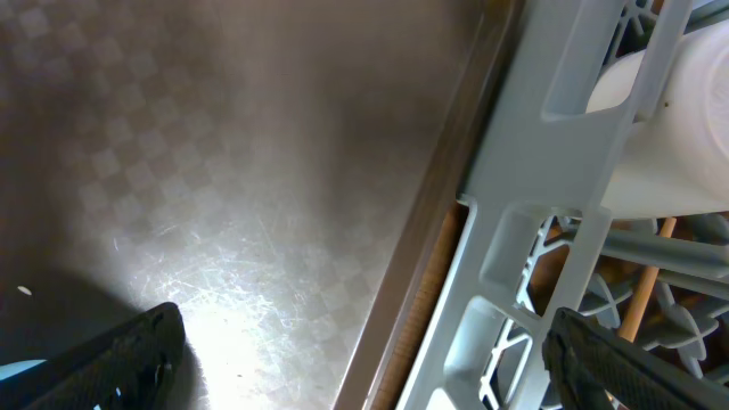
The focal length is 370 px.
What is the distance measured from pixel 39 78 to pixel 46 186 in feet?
0.174

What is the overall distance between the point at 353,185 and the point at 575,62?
112 mm

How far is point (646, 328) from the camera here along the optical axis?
19.6 cm

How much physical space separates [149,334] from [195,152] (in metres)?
0.127

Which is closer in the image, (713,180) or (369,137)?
(713,180)

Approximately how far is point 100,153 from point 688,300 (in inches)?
12.48

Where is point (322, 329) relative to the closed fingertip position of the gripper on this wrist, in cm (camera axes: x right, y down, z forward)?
(-2.0, 3.3, 10.3)

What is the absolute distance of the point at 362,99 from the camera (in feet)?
0.643

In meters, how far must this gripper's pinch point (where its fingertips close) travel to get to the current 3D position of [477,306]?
0.068

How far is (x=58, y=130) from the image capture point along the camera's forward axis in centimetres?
18.1

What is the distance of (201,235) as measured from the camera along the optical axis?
0.624ft

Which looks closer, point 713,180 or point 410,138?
point 713,180

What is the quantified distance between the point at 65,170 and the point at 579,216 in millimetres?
225

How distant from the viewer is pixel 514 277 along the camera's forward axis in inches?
5.51

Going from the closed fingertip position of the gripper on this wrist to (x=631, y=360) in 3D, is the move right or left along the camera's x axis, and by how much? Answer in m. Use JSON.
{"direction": "right", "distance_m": 0.052}

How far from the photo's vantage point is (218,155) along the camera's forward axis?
19.0 cm

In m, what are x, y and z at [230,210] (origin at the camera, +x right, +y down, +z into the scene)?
(-0.068, 0.003, 0.191)

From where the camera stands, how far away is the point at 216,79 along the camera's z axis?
18.8 centimetres

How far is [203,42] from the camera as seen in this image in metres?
0.187

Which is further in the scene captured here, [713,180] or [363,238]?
[363,238]

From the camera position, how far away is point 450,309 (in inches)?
6.22

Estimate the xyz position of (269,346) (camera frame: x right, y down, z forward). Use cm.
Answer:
(-4.9, 7.6, 19.5)

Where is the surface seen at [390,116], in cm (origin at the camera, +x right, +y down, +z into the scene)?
(1.5, -4.6, 19.7)

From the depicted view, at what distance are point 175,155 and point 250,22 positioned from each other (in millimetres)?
78

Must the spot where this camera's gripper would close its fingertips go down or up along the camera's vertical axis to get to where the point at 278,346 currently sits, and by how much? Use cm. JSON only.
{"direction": "down", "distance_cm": 4.1}
